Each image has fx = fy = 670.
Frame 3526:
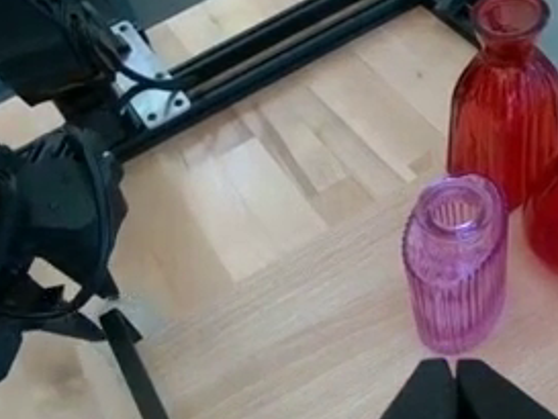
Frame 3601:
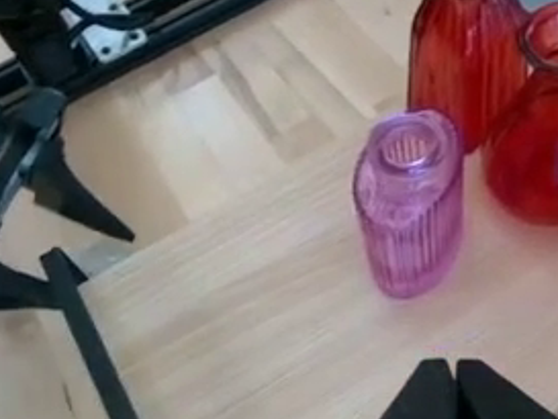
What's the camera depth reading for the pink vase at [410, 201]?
282 mm.
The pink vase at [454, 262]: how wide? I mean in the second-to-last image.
49 mm.
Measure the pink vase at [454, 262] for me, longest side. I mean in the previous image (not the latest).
91 mm.
